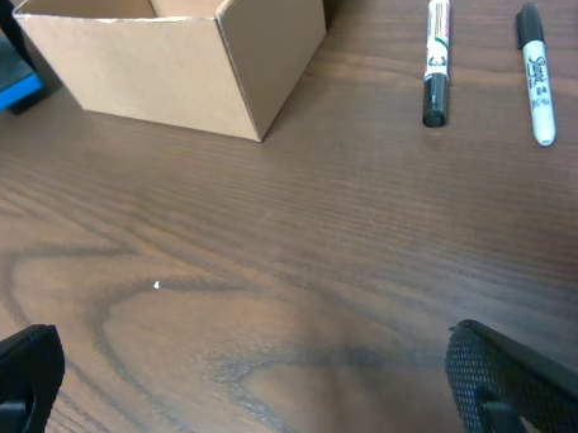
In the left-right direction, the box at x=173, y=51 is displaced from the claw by 4.8 cm to the left.
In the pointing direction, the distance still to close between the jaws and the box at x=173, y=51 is 19.2 cm.
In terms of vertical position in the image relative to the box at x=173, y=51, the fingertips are further down.
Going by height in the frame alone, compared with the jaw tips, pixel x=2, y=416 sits lower.
